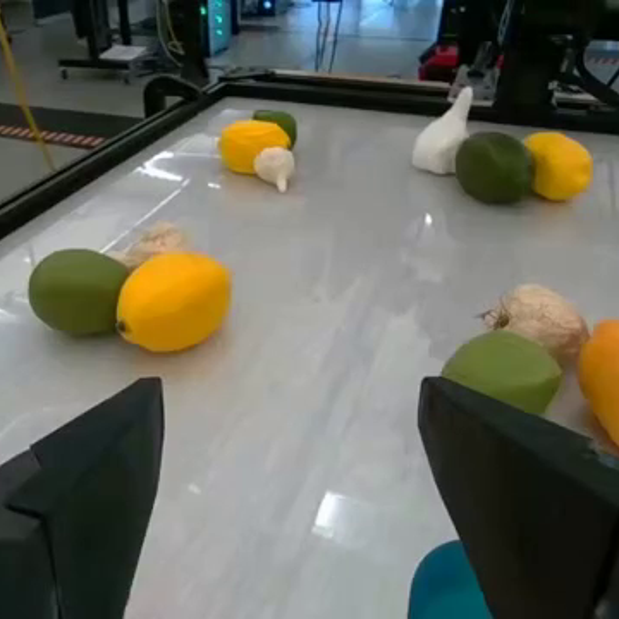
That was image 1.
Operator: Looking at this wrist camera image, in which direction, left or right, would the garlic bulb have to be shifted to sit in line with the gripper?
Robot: left
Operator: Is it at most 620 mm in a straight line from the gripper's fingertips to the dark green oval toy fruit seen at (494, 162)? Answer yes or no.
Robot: yes
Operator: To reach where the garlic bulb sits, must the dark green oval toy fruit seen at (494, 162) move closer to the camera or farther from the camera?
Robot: closer
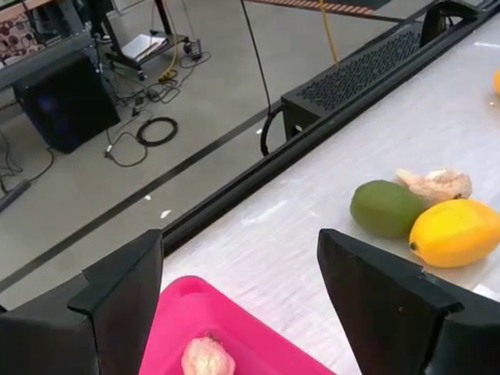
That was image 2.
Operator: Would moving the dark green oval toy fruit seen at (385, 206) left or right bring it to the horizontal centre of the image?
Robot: left
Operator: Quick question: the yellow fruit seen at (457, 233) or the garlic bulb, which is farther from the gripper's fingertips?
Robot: yellow fruit
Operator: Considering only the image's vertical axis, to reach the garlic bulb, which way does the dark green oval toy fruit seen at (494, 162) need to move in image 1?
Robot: down
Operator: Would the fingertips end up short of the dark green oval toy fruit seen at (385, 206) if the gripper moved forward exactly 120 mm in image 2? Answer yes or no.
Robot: yes
